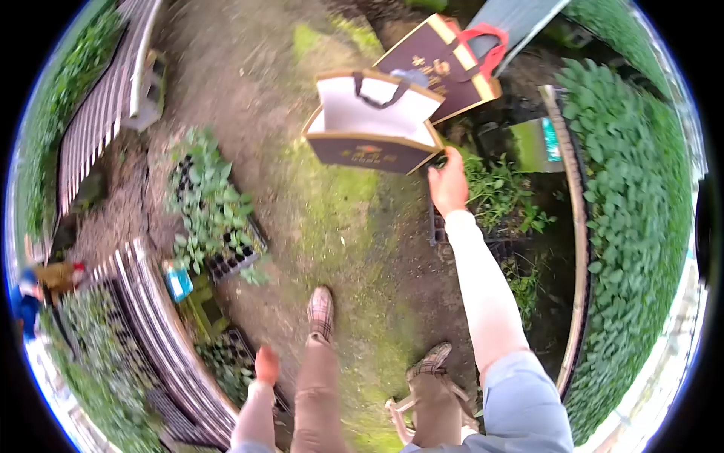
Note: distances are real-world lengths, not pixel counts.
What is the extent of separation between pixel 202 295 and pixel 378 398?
892 millimetres

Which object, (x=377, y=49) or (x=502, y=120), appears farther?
(x=502, y=120)

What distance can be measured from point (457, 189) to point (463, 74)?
0.406m

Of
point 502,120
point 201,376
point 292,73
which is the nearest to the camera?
point 201,376

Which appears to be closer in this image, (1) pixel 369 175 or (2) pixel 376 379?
(1) pixel 369 175

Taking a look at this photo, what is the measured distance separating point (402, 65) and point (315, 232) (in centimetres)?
66.0

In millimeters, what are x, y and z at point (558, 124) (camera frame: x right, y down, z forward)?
(617, -338, 471)

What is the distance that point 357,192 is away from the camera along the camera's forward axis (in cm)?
79.0

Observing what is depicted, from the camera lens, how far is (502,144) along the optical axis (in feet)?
2.653

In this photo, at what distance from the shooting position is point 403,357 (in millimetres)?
877

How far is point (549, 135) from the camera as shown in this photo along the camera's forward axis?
0.509 meters

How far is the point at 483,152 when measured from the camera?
33.32 inches

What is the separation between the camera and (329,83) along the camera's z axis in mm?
465

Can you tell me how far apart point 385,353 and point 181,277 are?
84.2 centimetres

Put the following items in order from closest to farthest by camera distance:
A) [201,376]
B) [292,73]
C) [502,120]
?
[201,376] < [292,73] < [502,120]

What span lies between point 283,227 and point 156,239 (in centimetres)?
87.4

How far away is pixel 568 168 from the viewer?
485mm

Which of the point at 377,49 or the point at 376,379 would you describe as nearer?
the point at 377,49

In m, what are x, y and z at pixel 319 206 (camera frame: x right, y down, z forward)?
(-0.147, -0.089, 0.796)

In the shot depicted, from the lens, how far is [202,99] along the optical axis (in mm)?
734

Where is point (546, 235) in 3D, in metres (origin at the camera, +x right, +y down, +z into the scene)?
(0.961, 0.021, 0.930)

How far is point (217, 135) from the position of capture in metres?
0.760

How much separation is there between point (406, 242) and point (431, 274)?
0.535ft
